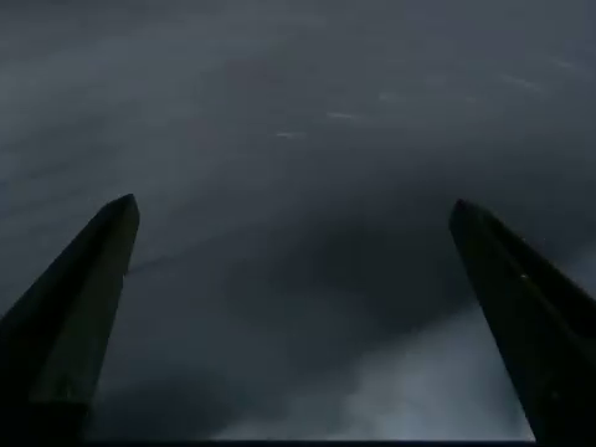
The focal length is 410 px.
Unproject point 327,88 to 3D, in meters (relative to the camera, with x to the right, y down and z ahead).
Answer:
(0.021, -0.097, 0.301)

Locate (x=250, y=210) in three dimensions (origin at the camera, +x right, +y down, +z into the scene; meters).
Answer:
(-0.042, -0.011, 0.359)

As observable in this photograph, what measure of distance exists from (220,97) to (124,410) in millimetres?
244

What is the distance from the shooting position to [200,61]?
0.257 meters

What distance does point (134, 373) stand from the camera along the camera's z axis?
12.64 inches

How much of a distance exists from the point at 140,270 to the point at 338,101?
22.5cm

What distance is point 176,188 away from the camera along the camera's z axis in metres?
0.320

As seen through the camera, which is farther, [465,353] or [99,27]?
[465,353]

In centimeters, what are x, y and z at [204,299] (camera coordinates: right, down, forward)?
(-8.2, 6.7, 35.5)

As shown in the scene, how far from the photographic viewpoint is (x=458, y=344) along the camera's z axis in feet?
1.043

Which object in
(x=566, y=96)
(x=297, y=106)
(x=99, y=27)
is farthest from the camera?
(x=566, y=96)

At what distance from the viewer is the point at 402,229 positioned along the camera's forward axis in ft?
1.252

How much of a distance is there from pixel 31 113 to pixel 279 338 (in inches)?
9.37

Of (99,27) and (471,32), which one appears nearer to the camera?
(99,27)

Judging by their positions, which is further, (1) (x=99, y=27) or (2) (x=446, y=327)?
(2) (x=446, y=327)

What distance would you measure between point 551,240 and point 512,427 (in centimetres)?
16.9

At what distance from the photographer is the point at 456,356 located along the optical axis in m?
0.312

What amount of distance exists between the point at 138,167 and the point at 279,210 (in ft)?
0.421

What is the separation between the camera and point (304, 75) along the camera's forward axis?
288 millimetres

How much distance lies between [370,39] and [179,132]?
0.146 meters

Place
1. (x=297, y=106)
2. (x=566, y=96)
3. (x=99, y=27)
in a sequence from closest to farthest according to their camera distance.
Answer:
1. (x=99, y=27)
2. (x=297, y=106)
3. (x=566, y=96)

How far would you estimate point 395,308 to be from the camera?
1.114ft

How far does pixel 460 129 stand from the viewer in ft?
1.220
